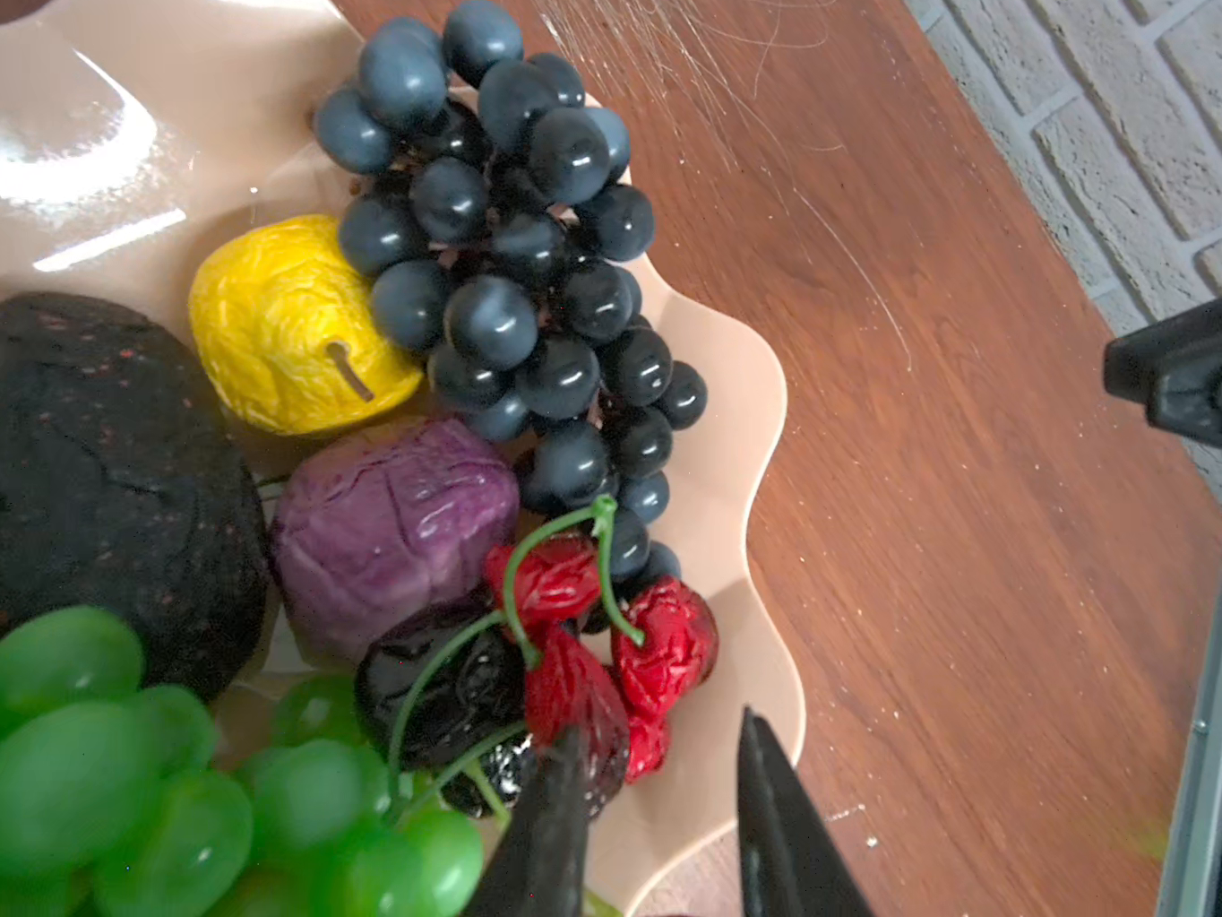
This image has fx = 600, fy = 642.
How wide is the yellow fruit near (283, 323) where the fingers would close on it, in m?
About 0.041 m.
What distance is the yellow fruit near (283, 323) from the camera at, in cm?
About 13.1 cm.
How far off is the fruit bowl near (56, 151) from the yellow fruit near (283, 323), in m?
About 0.070 m.
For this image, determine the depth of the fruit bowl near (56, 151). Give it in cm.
About 14.0 cm.
